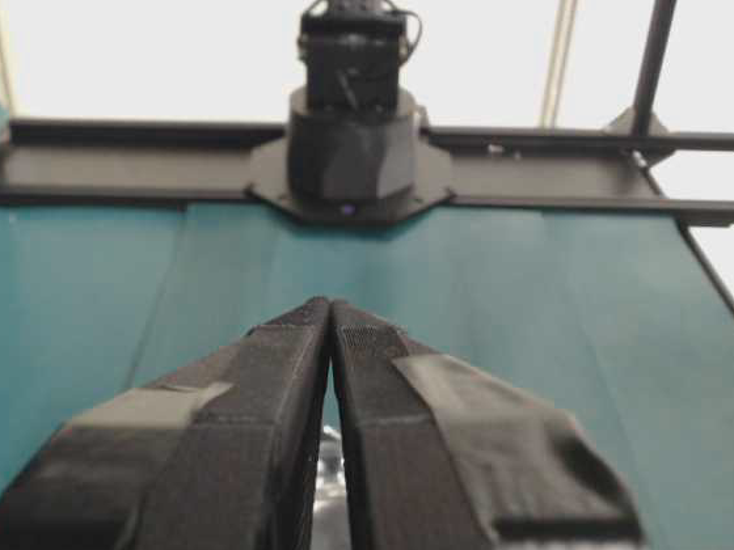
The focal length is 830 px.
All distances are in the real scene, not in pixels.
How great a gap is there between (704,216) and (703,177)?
0.778ft

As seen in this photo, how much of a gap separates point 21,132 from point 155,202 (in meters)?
0.232

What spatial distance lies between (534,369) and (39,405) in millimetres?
318

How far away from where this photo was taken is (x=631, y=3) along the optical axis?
1.087 meters

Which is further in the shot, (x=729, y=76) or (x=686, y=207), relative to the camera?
(x=729, y=76)

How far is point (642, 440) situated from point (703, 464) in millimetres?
35

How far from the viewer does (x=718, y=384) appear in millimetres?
553

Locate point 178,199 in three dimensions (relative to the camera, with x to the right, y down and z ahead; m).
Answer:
(-0.178, -0.071, 0.785)

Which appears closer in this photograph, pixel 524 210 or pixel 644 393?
pixel 644 393

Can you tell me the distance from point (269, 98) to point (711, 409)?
78.0 cm

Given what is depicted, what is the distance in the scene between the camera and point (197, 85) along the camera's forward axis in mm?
1136

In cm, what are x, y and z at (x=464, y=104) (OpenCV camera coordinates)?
(13.5, -23.7, 115.9)

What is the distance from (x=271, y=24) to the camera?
3.588ft

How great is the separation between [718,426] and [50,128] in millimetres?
735

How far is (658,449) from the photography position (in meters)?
0.493

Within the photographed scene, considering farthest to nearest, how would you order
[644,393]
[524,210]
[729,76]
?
[729,76] > [524,210] > [644,393]

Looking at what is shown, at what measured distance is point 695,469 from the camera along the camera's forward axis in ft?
1.576

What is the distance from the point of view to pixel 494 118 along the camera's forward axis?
1171 mm

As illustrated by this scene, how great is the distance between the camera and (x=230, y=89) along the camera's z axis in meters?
1.139

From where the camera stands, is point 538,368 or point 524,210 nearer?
point 538,368

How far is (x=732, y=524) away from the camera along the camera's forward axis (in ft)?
1.463

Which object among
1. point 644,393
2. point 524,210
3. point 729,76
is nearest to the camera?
point 644,393

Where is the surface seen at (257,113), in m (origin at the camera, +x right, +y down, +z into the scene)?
(-0.152, -0.225, 1.156)
